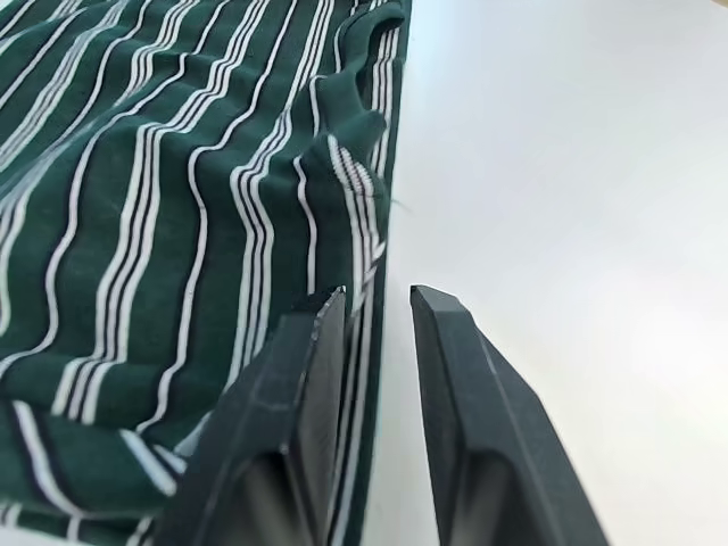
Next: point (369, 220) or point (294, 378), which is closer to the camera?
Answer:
Point (294, 378) is in front.
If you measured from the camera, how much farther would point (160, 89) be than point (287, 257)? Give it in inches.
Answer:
About 1.6 inches.
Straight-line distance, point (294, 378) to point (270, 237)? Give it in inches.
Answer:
My estimate is 2.9 inches.
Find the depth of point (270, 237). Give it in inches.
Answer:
The depth is 4.8 inches.
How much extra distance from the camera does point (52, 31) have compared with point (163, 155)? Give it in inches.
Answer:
Point (52, 31) sits 2.0 inches further back.
